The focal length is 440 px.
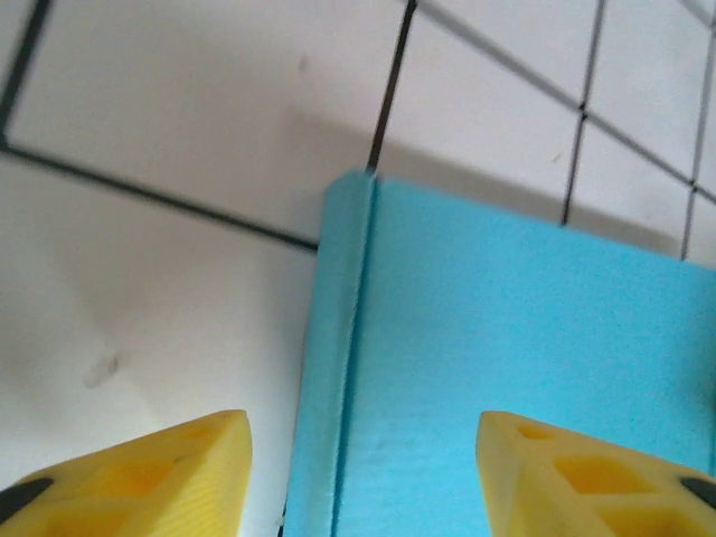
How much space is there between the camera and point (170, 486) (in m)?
0.06

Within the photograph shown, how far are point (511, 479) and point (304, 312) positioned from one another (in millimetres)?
84

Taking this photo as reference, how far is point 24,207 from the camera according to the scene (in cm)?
10.9

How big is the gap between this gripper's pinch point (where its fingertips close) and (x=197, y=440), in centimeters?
3.4

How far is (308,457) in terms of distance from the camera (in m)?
0.13

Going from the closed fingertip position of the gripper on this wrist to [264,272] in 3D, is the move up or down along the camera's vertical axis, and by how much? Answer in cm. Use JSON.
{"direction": "up", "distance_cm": 3.4}

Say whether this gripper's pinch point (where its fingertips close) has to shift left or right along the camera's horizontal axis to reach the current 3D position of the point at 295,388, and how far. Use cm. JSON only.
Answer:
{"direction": "left", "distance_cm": 2.1}

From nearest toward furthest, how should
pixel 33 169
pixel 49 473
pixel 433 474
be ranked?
pixel 49 473 → pixel 33 169 → pixel 433 474

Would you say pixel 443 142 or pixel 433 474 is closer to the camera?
pixel 433 474

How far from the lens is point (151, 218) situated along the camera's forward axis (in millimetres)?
122

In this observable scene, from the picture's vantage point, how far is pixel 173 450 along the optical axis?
7.3cm

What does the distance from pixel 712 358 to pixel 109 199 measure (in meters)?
0.26

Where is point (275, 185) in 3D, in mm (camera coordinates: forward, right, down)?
(139, -25, -27)

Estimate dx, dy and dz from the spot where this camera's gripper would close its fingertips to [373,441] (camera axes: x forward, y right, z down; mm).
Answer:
(28, 3, 13)

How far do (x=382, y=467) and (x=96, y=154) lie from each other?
11.5 centimetres

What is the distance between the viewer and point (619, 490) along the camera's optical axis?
0.223 ft

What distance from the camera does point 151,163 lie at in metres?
0.12

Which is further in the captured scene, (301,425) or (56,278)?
(301,425)

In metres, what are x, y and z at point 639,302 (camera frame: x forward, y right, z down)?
(0.178, 0.115, 0.013)

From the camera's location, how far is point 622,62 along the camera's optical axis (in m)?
0.22

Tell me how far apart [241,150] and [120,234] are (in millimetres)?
42

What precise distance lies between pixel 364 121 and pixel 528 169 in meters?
0.08

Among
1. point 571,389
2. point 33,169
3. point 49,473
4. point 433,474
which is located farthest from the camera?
point 571,389

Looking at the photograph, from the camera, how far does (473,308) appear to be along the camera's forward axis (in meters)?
0.14

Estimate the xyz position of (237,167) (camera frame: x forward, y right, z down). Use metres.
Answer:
(0.133, -0.036, -0.031)

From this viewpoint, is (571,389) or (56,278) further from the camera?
(571,389)

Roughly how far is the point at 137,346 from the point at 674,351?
0.690 ft
